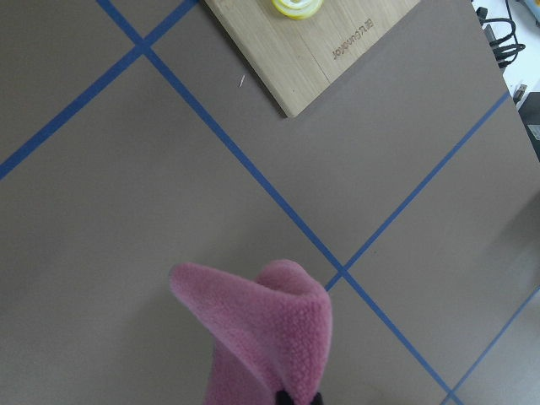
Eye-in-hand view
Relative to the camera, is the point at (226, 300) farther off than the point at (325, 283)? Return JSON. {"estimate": false}
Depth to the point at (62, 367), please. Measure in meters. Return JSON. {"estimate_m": 0.440}
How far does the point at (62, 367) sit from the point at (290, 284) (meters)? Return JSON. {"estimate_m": 0.389}
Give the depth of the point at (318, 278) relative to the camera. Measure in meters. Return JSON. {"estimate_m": 0.558}
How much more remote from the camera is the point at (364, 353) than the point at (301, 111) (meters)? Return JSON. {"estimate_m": 0.139}
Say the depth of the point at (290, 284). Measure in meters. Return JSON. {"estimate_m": 0.175}
